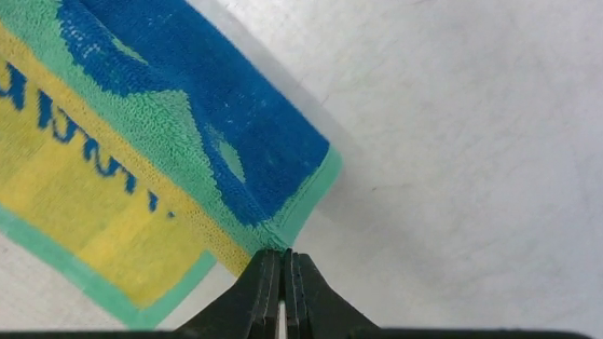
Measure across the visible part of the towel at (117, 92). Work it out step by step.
Physical size ~ 16.0 cm
Opposite edges: (12, 238), (184, 0)
Size in the image = sqrt((184 - 12)**2 + (238 - 0)**2) = 294 px
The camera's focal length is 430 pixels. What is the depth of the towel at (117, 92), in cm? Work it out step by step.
Distance from the camera = focal length * physical size / size in the image = 430 * 16.0 / 294 = 23.4 cm
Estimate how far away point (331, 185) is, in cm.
23.5
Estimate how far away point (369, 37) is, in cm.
21.6
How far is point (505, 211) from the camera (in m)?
0.252
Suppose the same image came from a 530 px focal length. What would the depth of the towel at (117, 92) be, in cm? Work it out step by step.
Distance from the camera = focal length * physical size / size in the image = 530 * 16.0 / 294 = 28.8 cm
